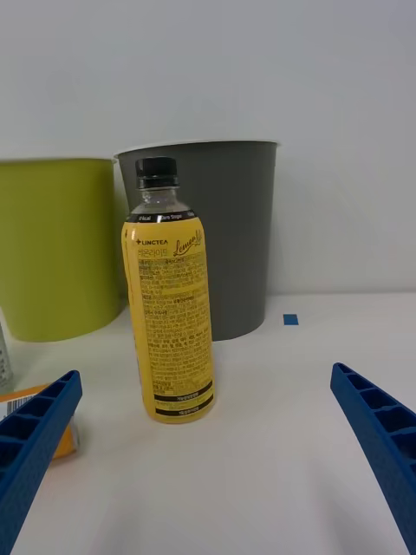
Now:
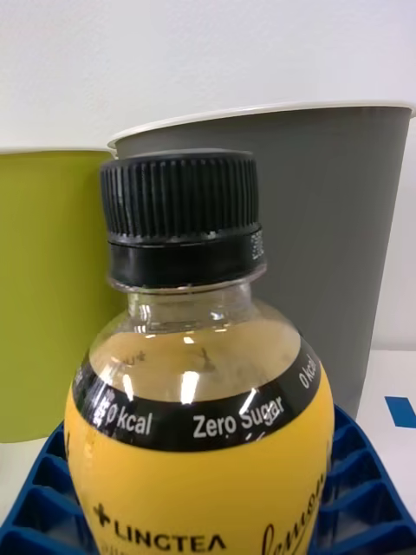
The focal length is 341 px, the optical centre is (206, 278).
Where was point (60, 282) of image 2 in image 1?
[79, 237]
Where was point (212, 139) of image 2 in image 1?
[167, 153]
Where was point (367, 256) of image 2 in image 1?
[251, 215]
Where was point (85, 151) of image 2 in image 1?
[96, 159]
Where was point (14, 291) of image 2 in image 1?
[53, 241]
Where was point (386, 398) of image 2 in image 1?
[284, 315]
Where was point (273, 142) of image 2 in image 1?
[195, 155]
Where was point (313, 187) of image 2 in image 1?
[216, 177]
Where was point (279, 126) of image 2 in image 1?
[197, 148]
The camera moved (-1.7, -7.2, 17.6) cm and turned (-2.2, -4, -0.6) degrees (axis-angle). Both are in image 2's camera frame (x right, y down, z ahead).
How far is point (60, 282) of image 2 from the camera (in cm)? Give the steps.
Same point in image 1: (79, 237)
Lens distortion: small
With the camera's turn undone = (79, 237) rotated by (2.2, 4, 0.6) degrees = (105, 224)
Parallax in y = 224 − 282 = -58 px
Pixels from centre = 224 − 278 = -54 px
Depth = (focal length × move down − pixels from centre × move ahead) ÷ parallax = (341 × (-7.2) − (-54) × 17.6) ÷ (-58) = (-2455.2 − (-950.4)) ÷ (-58) = -1504.8 ÷ (-58) = 25.9 cm
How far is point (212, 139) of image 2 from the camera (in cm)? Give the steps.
Same point in image 1: (167, 153)
Lens distortion: small
With the camera's turn undone = (167, 153) rotated by (2.2, 4, 0.6) degrees = (192, 138)
Parallax in x = 192 − 212 = -20 px
Pixels from centre = 192 − 206 = -14 px
Depth = (focal length × move right − pixels from centre × move ahead) ÷ parallax = (341 × (-1.7) − (-14) × 17.6) ÷ (-20) = (-579.7 − (-246.4)) ÷ (-20) = -333.3 ÷ (-20) = 16.7 cm
